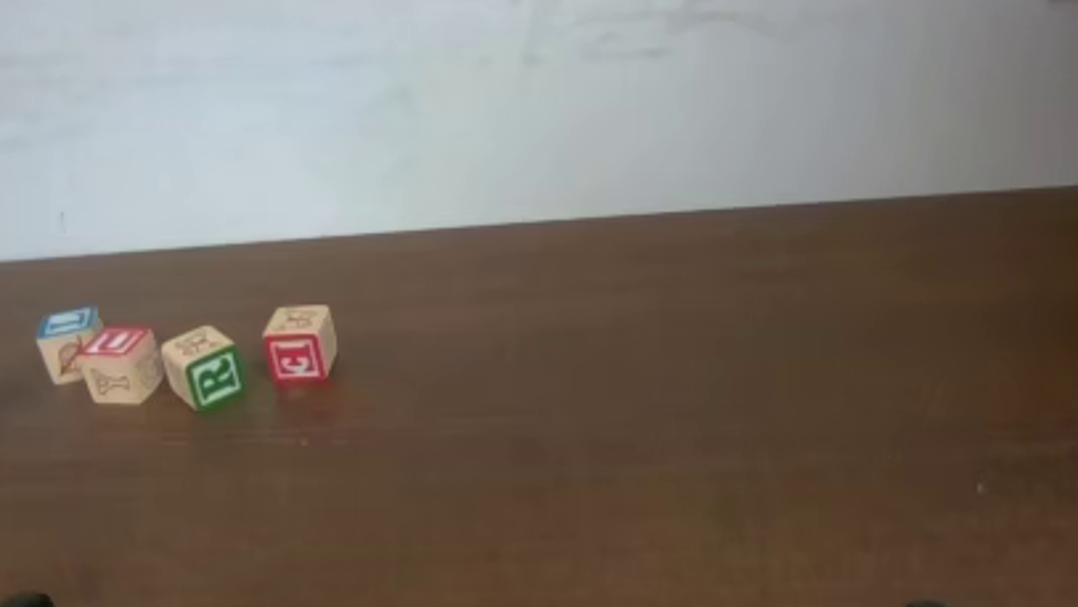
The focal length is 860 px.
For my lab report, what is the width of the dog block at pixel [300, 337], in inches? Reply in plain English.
A gripper closing on the dog block at pixel [300, 337] needs an opening of about 1.5 inches.

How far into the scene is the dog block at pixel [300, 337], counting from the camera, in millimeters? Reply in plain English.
The range from the camera to the dog block at pixel [300, 337] is 454 millimeters.

